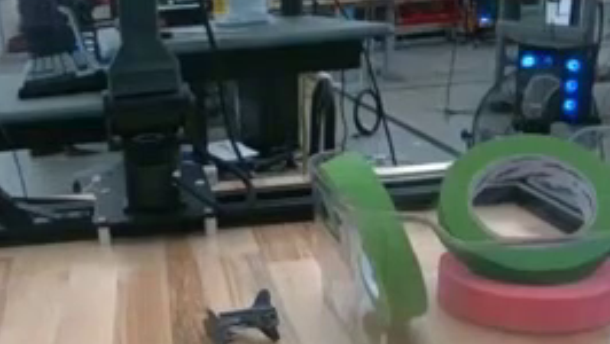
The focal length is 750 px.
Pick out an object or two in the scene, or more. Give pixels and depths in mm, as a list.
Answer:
- green tape roll (372,260): 477 mm
- red-pink roll (530,290): 532 mm
- small dark stapler remover (246,319): 518 mm

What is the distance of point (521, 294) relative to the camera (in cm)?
52.6

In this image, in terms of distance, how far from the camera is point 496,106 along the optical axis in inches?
163.36

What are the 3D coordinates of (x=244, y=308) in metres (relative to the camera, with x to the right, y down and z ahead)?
(-0.043, 0.097, 0.527)

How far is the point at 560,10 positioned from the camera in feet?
13.59

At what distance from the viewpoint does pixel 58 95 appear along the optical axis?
1.27 meters

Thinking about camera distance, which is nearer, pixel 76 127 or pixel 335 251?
pixel 335 251

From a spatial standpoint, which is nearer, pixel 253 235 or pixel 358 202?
pixel 358 202

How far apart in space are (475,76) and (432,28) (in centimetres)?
47.0

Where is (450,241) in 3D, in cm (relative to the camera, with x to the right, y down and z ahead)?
(9.9, 5.1, 55.8)

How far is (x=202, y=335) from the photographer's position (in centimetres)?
52.6

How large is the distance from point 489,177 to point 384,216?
6.18 inches

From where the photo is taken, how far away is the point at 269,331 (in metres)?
0.52

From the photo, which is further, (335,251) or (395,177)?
(395,177)

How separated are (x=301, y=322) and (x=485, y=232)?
0.14 meters

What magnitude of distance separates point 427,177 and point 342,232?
1.215 ft

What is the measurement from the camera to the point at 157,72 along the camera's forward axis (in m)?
0.71

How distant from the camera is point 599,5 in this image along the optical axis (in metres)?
4.16
